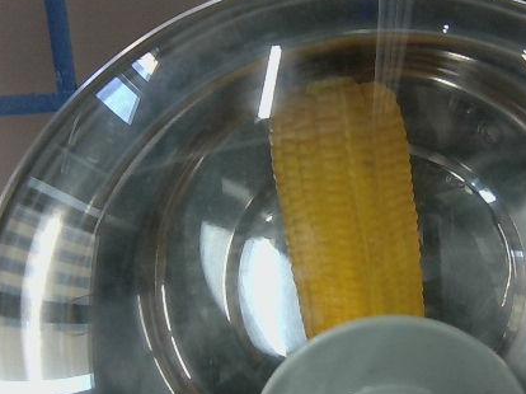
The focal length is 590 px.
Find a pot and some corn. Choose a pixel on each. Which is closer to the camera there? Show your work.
Pot: at (155, 317), depth: about 23.4 cm
Corn: at (339, 148), depth: about 20.1 cm
Comparison: 20.1 < 23.4
Answer: corn
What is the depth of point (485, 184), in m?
0.26
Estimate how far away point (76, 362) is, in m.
0.20
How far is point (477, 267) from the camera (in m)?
0.27
